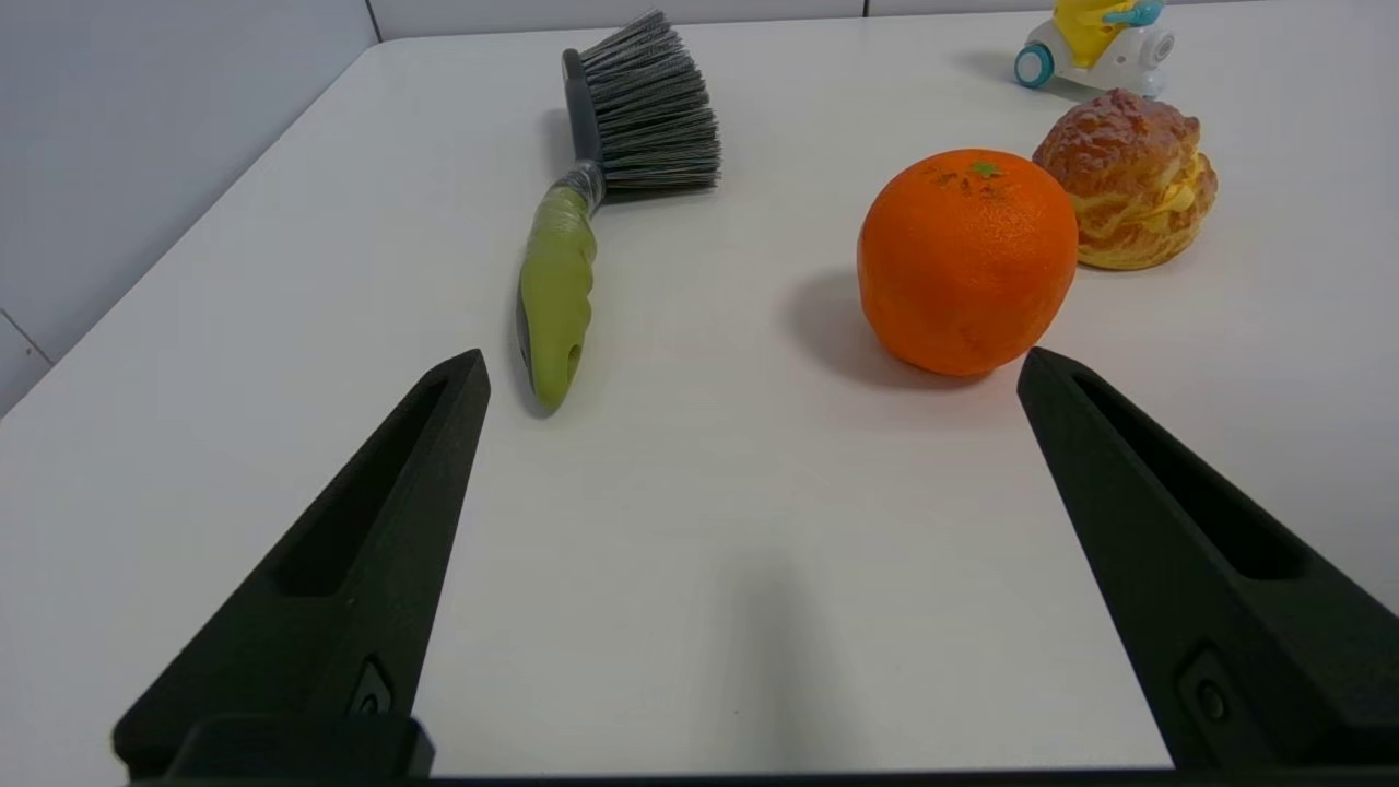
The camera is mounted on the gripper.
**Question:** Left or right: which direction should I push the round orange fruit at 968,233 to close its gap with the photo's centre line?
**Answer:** Left.

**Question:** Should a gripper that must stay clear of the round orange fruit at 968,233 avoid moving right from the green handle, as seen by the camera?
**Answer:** Yes.

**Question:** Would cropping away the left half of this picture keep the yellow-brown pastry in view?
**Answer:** Yes.

